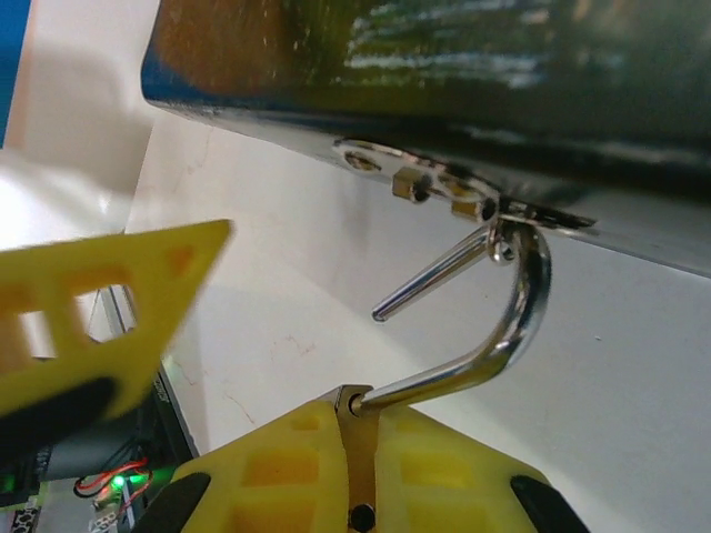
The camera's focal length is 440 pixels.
Does the camera see the spot at pixel <436, 321> at a greater distance than the spot at pixel <77, 103>?
Answer: nope
Could you estimate how far the spot at pixel <96, 176> is from the camera? I need it in mm. Roughly is fine. Digits only.
Answer: 527
I'd like to know the distance between the spot at pixel <217, 483> and the spot at pixel <77, 103>. I need it in mm. Roughly is fine. Digits only.
Answer: 564
please estimate depth for the spot at pixel <217, 483>
I need it in mm. Roughly is fine. Digits only.
Answer: 61
Tell me how far it is between the spot at pixel <92, 78> and the spot at pixel <96, 176>. I need it in mm. Roughly is fine. Digits only.
Answer: 111
Find the depth of the spot at pixel <224, 488>. I need it in mm. Roughly is fine. Digits only.
Answer: 60
Can you see whether the spot at pixel <676, 439> or the spot at pixel <92, 78> is farther from the camera?
Answer: spot at pixel <92, 78>
